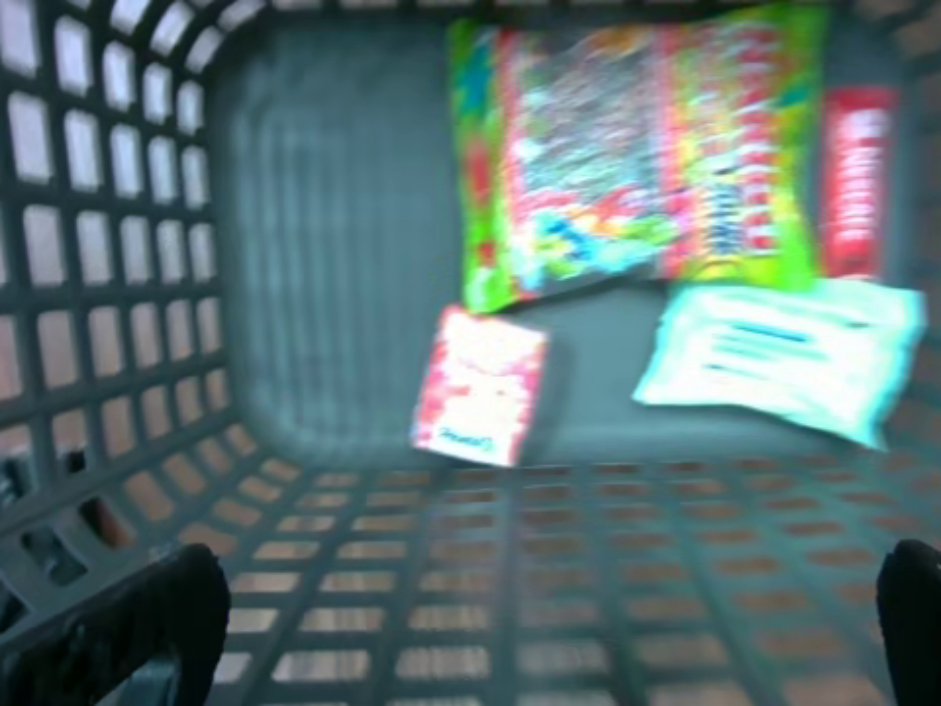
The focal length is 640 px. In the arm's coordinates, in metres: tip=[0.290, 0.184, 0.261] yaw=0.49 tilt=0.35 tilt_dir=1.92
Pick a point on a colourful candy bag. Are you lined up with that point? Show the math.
Colourful candy bag: pixel (630, 126)
Spot straight below the gripper: (531, 375)
Offset right in the picture ≈ 0.045 m
Offset up in the picture ≈ 0.118 m
Picture right, in the arm's axes = (cos(yaw), sin(yaw)) = (cos(0.49), sin(0.49)) = (0.882, 0.471)
Picture up, in the arm's axes = (-sin(yaw), cos(yaw)) = (-0.471, 0.882)
Move = offset right × picture right + offset up × picture up = 0.045 × (0.882, 0.471) + 0.118 × (-0.471, 0.882) = (-0.016, 0.125) m
Target = tip + move = (0.290, 0.184) + (-0.016, 0.125) = (0.274, 0.309) m
Length of the move = √((-0.016)² + 0.125²) = 0.126 m
Lined up (within 0.02 m)? 0.126 ≥ 0.02, so no
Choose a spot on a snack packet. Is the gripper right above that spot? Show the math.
Snack packet: pixel (479, 395)
Spot straight below the gripper: (531, 375)
Offset right in the picture ≈ -0.026 m
Offset up in the picture ≈ -0.010 m
Picture right, in the arm's axes = (cos(yaw), sin(yaw)) = (cos(0.49), sin(0.49)) = (0.882, 0.471)
Picture up, in the arm's axes = (-sin(yaw), cos(yaw)) = (-0.471, 0.882)
Move = offset right × picture right + offset up × picture up = -0.026 × (0.882, 0.471) + (-0.010) × (-0.471, 0.882) = (-0.018, -0.021) m
Target = tip + move = (0.290, 0.184) + (-0.018, -0.021) = (0.272, 0.163) m
Length of the move = √((-0.018)² + (-0.021)²) = 0.028 m
Lined up (within 0.02 m)? 0.028 ≥ 0.02, so no
